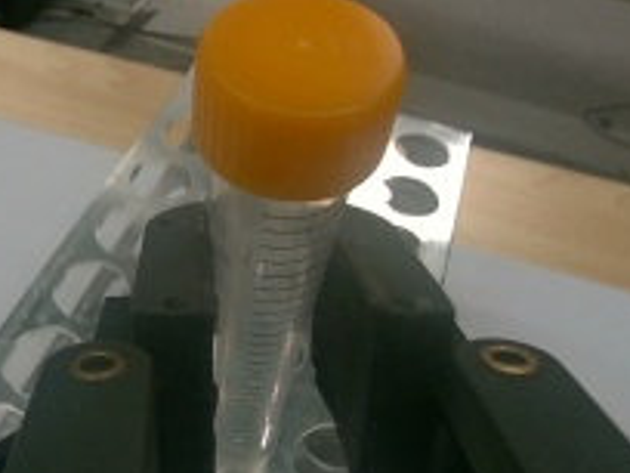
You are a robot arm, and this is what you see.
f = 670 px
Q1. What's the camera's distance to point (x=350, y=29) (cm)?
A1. 6.8 cm

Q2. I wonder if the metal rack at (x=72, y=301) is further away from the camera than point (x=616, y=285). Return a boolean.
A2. False

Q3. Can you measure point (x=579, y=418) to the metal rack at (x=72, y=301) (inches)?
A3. 5.1 in

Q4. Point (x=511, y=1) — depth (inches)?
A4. 79.2 in

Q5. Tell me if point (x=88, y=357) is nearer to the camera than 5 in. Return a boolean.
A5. True

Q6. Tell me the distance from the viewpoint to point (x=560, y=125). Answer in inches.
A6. 64.3 in

